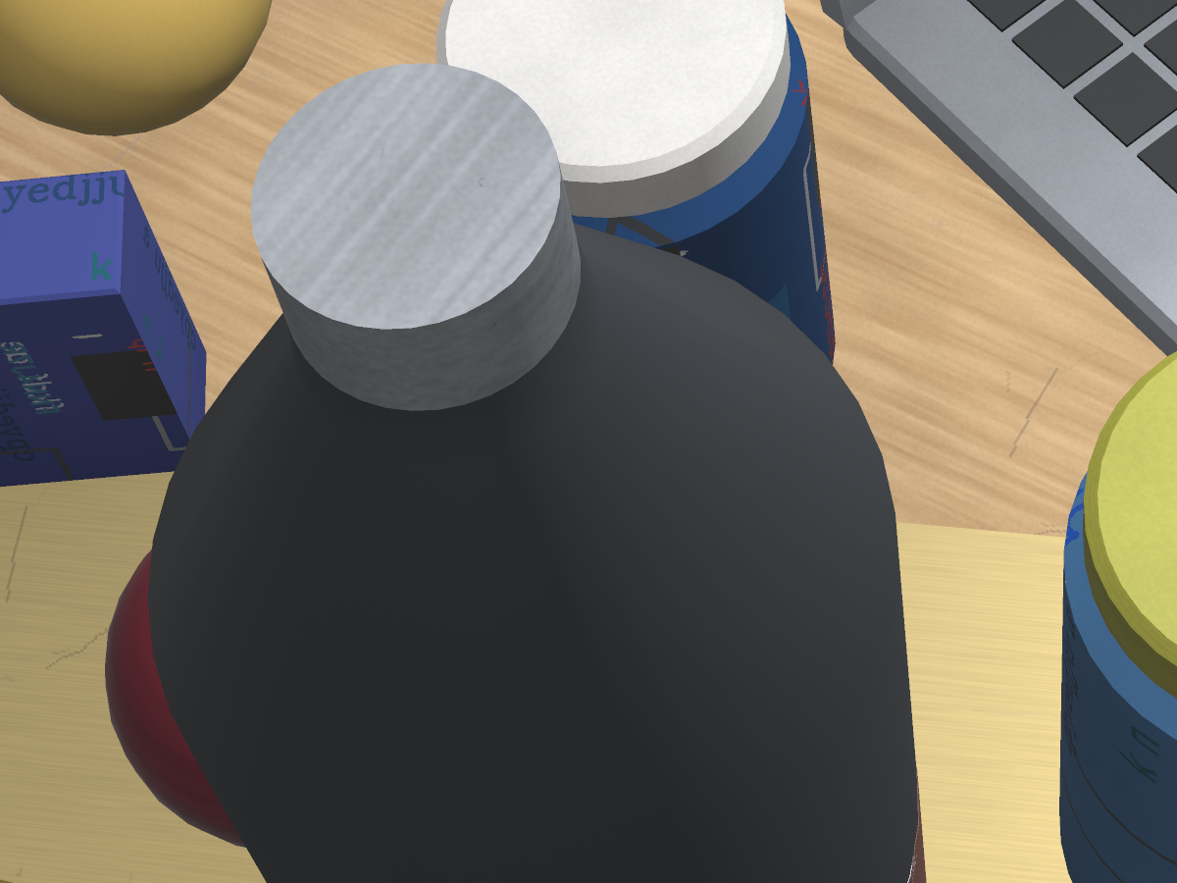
How much is the distance from the bottle at <526, 540> to the spot at pixel <182, 356>? Round it. Say it as you would aloud.

thirty-three centimetres

Which is the more distant of the bottle at <526, 540> and the spot at pixel <426, 34>?

the spot at pixel <426, 34>

checking depth order, the spot at pixel <354, 438> or the spot at pixel <191, 389> nearer the camera?

the spot at pixel <354, 438>

How far is it from the spot at pixel <796, 0> over to the spot at pixel <191, 389>? Round it. Say it as you would aloud.

sixteen centimetres

Looking at this photo, what's the depth of the spot at pixel <796, 0>? Round it. Say it as you would aloud.

seventy centimetres

Find which of the spot at pixel <182, 356> and the spot at pixel <729, 184> lies farther from the camera.

the spot at pixel <182, 356>

Determine whether the spot at pixel <976, 602> is located at a distance greater than 100 centimetres from the camera.

no

